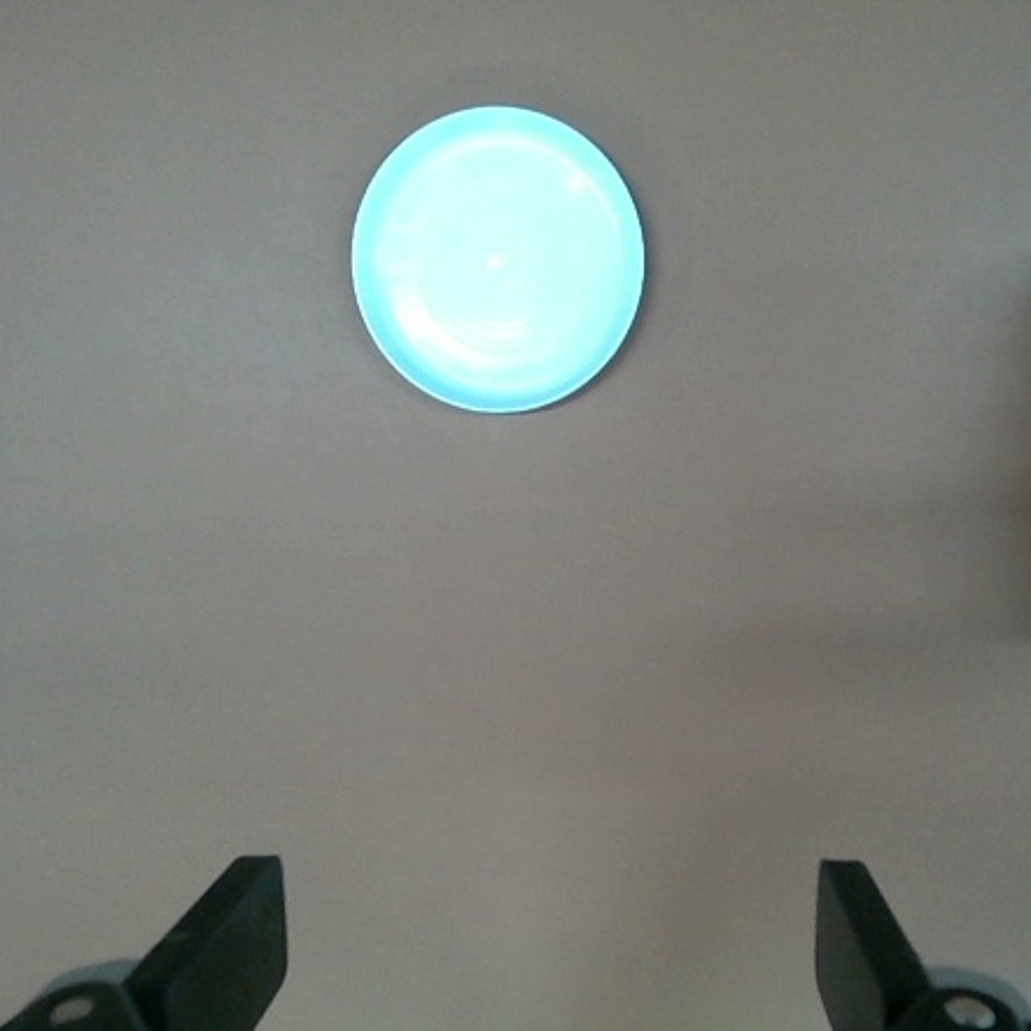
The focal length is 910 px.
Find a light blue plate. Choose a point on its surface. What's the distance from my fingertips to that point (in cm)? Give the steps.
Where the fingertips would meet: at (550, 911), depth ≈ 16.4 cm
Light blue plate: at (498, 250), depth ≈ 57.6 cm
Ahead = object depth - fingertip depth = 57.6 - 16.4 = 41.2 cm
Right of the fingertips ≈ -5.9 cm
Down from the fingertips ≈ -26.6 cm
Total distance = √(ahead² + right² + down²) = √(41.2² + (-5.9)² + (-26.6)²) = 49.4 cm
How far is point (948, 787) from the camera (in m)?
0.635
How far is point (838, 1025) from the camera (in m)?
0.136
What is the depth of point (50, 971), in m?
0.692
